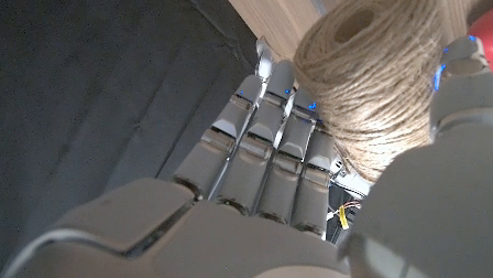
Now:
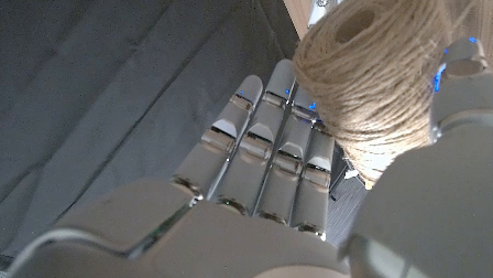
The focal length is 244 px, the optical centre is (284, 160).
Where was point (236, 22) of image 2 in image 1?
[224, 78]
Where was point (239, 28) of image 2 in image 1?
[228, 82]
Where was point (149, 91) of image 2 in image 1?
[155, 158]
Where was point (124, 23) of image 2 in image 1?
[126, 105]
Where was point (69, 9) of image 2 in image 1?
[78, 106]
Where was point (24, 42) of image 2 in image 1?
[43, 143]
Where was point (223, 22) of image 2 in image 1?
[213, 81]
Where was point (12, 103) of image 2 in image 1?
[38, 197]
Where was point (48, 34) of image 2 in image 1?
[63, 132]
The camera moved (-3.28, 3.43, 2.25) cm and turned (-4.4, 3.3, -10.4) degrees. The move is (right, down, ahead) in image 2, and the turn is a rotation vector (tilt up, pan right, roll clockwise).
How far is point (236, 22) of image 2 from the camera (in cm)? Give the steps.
In image 1: (224, 78)
Lens distortion: small, but non-square pixels can throw off triangulation
Estimated depth: about 59.2 cm
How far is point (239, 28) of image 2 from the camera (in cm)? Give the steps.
In image 1: (228, 82)
Lens distortion: small, but non-square pixels can throw off triangulation
Estimated depth: about 60.1 cm
